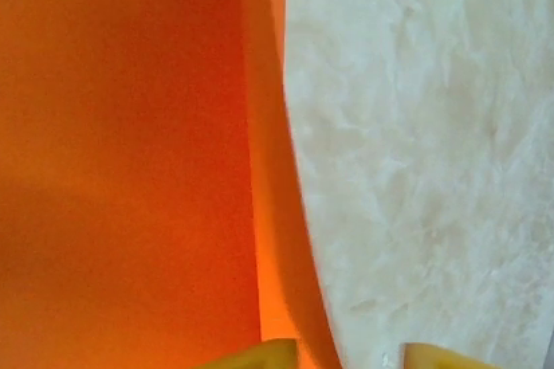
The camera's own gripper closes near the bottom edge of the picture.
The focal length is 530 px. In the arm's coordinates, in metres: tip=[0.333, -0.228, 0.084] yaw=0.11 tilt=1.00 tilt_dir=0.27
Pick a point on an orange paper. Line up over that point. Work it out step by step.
Orange paper: at (116, 247)
Going straight down, the gripper lands at: (137, 272)
Gap right in the picture ≈ -0.003 m
Gap up in the picture ≈ 0.007 m
Picture right, in the arm's axes = (cos(yaw), sin(yaw)) = (cos(0.11), sin(0.11)) = (0.994, 0.110)
Picture up, in the arm's axes = (-sin(yaw), cos(yaw)) = (-0.110, 0.994)
Move = gap right · picture right + gap up · picture up = -0.003 · (0.994, 0.110) + 0.007 · (-0.110, 0.994) = (-0.004, 0.007) m
New position = tip + move = (0.333, -0.228) + (-0.004, 0.007) = (0.329, -0.221) m
Distance to move = √((-0.004)² + 0.007²) = 0.008 m
Already lined up (within 0.02 m)? 0.008 < 0.02, so yes
